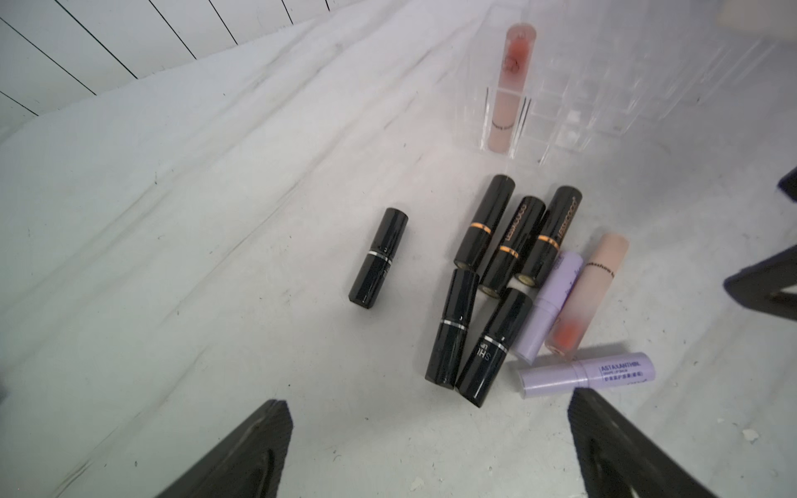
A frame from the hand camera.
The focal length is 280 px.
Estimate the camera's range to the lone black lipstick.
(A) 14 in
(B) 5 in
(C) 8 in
C
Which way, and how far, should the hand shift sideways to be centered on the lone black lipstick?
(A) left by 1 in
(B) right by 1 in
A
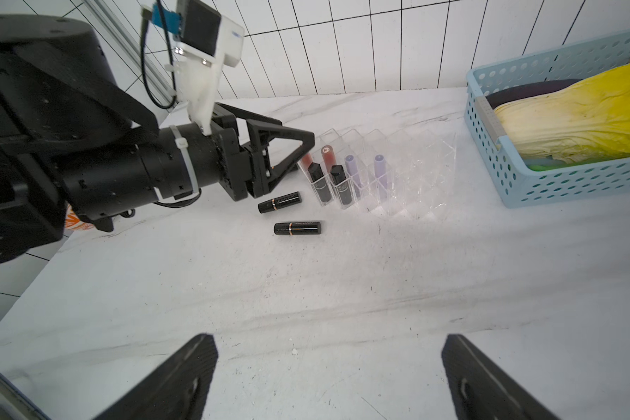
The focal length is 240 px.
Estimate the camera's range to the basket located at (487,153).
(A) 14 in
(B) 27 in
A
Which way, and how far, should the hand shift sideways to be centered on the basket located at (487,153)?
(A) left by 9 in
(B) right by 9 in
B
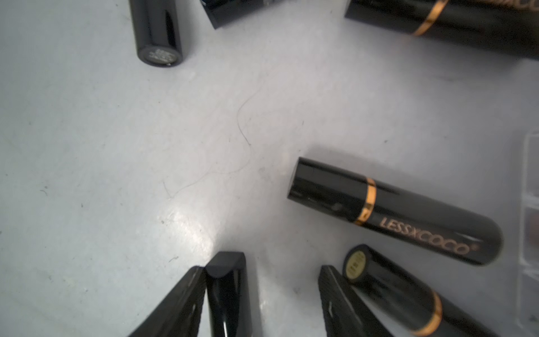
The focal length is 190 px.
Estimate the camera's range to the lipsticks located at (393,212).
3 in.
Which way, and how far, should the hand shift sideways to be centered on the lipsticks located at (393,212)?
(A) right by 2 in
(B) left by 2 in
A
